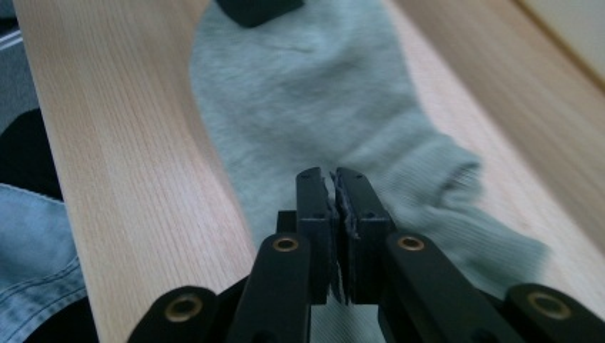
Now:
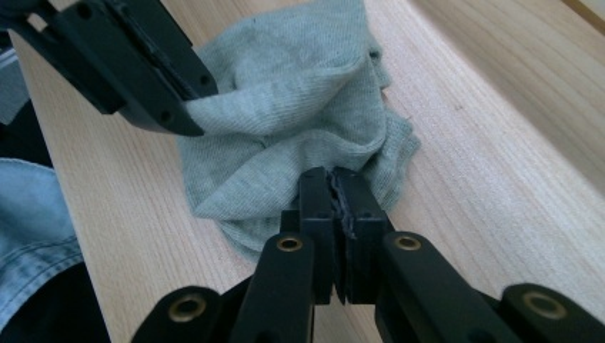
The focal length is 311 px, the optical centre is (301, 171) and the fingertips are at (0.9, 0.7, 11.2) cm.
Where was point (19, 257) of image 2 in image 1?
[8, 299]
